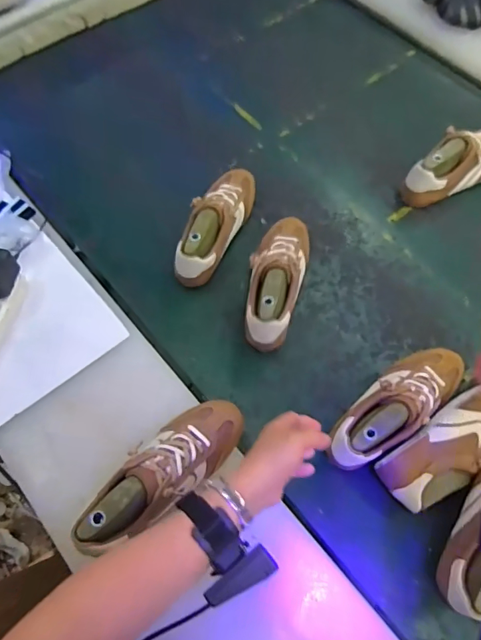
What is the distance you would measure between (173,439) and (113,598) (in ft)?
0.622

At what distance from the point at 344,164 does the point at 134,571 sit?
783 mm

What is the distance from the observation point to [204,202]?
0.738m

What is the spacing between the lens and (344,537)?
1.877 feet

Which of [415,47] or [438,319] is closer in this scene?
[438,319]

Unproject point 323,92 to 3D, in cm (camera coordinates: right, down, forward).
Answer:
(16.6, -45.7, 98.6)

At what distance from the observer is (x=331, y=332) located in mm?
716

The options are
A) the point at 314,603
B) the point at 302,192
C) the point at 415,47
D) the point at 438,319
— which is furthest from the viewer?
the point at 415,47

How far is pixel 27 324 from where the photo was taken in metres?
0.651

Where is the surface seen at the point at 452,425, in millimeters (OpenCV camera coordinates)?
(267, 136, 579)

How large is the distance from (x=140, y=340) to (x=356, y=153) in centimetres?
57.0

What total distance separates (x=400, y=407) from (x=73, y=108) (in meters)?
0.842

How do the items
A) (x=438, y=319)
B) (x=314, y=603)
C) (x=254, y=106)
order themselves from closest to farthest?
1. (x=314, y=603)
2. (x=438, y=319)
3. (x=254, y=106)

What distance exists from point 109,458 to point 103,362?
5.16 inches

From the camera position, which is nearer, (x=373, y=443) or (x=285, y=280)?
(x=373, y=443)

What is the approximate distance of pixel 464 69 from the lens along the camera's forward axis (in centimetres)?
103.1

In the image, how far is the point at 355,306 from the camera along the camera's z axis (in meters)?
0.743

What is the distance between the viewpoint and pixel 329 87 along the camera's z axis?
99.3 cm

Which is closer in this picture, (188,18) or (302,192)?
(302,192)

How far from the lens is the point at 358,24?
1.099m

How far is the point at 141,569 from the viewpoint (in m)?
0.368

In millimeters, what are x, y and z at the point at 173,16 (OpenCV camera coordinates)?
(-154, -676, 1087)

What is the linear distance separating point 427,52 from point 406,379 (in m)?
0.790
